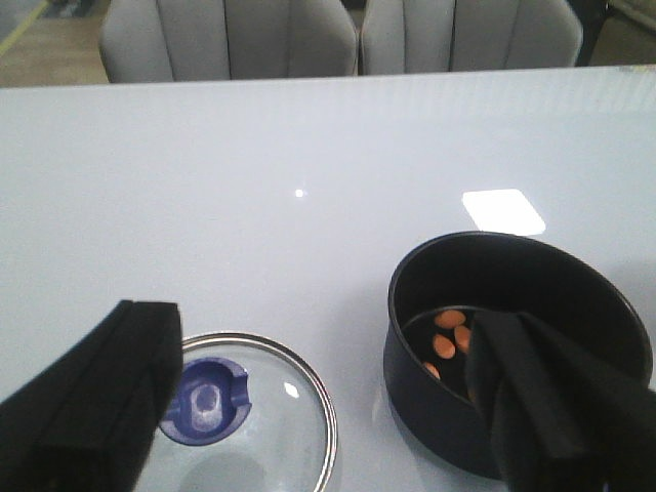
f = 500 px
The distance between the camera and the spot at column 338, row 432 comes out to 0.365 m.
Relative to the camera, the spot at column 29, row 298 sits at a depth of 0.448 m.
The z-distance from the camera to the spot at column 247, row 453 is 0.351 m.
